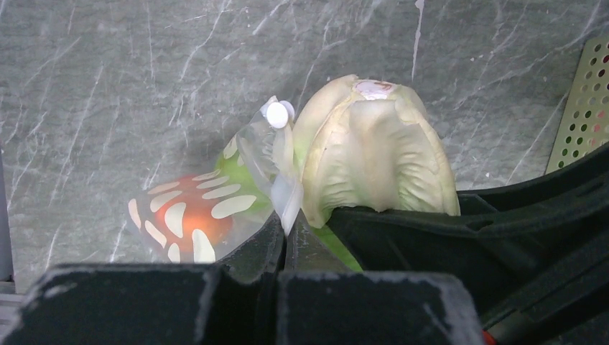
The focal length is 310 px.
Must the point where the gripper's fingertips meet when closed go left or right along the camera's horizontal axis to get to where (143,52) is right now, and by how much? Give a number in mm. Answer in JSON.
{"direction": "left", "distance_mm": 184}

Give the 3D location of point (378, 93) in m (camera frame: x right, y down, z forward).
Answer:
(0.036, -0.039, 0.149)

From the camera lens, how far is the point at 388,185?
14.8cm

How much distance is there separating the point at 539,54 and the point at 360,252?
1.221 ft

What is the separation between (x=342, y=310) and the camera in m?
0.031

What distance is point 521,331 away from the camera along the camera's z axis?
104mm

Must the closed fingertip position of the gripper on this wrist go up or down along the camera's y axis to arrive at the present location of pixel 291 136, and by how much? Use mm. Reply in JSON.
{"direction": "up", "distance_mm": 38}

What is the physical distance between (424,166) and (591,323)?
0.257ft

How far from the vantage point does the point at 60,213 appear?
405 mm

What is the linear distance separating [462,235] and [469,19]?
0.345 metres

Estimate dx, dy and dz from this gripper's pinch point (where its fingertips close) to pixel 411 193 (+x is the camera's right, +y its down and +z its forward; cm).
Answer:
(5.8, -0.8, 0.1)

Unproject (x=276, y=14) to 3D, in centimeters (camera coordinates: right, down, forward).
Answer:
(-3.1, -18.5, 35.8)

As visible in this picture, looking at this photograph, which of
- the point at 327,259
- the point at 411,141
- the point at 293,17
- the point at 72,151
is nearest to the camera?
the point at 327,259

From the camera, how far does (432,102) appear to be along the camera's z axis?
378 mm

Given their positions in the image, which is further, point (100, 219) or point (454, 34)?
point (100, 219)

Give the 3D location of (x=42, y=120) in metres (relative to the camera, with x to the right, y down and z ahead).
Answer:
(-0.325, -0.067, 0.381)

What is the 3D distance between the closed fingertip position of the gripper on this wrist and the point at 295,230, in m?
0.041

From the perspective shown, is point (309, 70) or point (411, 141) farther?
point (309, 70)

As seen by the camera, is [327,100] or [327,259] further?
[327,100]

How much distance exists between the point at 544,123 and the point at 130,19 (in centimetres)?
51.8

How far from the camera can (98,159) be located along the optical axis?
39.1 centimetres

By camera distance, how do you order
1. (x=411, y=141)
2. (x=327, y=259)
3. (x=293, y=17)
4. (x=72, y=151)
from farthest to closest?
(x=72, y=151) → (x=293, y=17) → (x=411, y=141) → (x=327, y=259)

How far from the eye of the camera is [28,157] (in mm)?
390

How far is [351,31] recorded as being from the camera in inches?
14.26

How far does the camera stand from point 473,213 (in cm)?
15.4

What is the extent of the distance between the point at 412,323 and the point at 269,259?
0.056m

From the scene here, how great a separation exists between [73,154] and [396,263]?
1.375 ft
